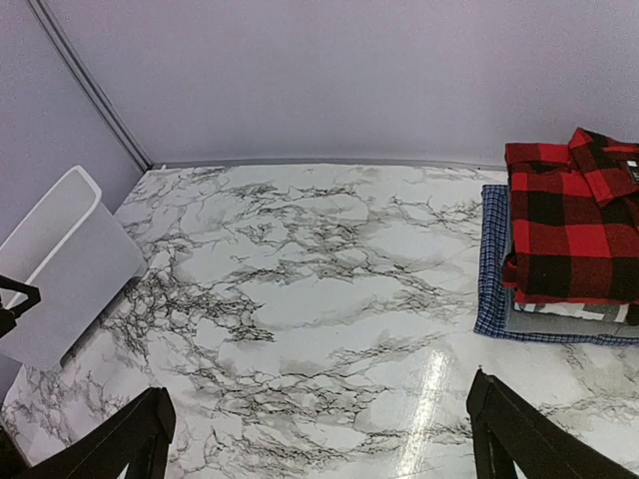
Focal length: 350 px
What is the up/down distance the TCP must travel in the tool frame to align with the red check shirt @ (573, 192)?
1.1 centimeters up
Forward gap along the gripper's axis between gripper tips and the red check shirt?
19.3 centimeters
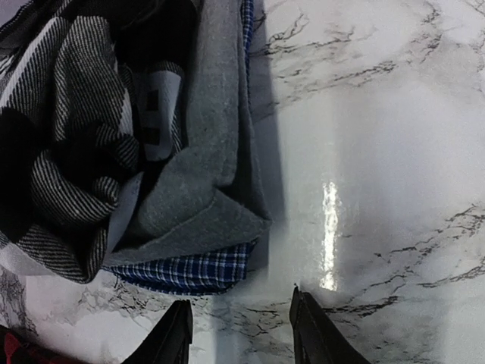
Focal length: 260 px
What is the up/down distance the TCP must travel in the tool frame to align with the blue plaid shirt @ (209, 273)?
1.5 centimeters up
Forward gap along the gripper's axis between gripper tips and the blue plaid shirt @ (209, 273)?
0.7 centimeters
